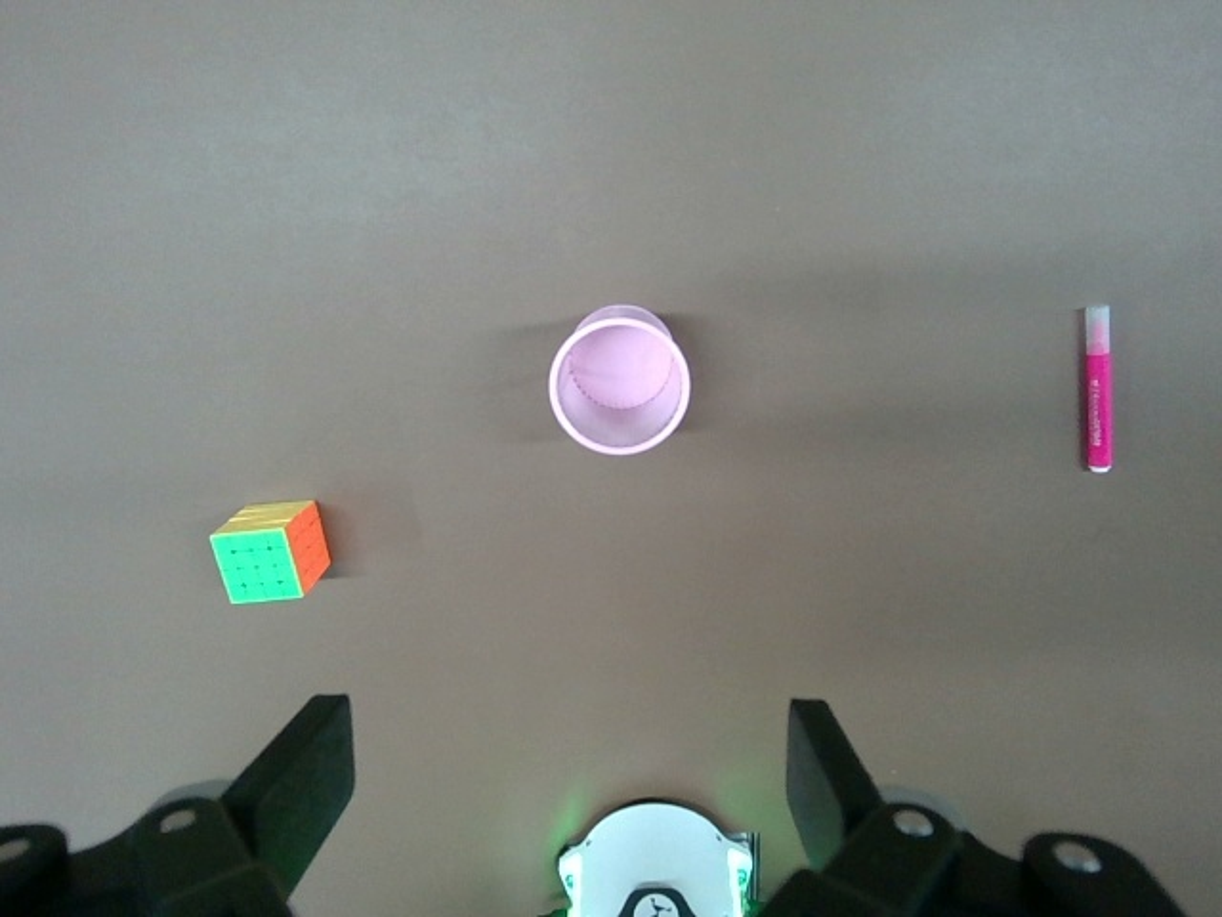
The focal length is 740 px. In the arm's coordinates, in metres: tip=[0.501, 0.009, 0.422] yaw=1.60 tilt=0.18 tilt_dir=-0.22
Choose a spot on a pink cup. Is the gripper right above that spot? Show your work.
Pink cup: at (619, 384)
Going straight down, the gripper lands at: (627, 403)
Offset right in the image ≈ -0.006 m
Offset up in the image ≈ 0.014 m
Image right, in the arm's axes = (cos(yaw), sin(yaw)) = (cos(1.60), sin(1.60)) = (-0.029, 1.000)
Image up, in the arm's axes = (-sin(yaw), cos(yaw)) = (-1.000, -0.029)
Move = offset right · image right + offset up · image up = -0.006 · (-0.029, 1.000) + 0.014 · (-1.000, -0.029) = (-0.014, -0.006) m
New position = tip + move = (0.501, 0.009) + (-0.014, -0.006) = (0.487, 0.003) m
Distance to move = √((-0.014)² + (-0.006)²) = 0.015 m
Lined up (within 0.02 m)? 0.015 < 0.02, so yes
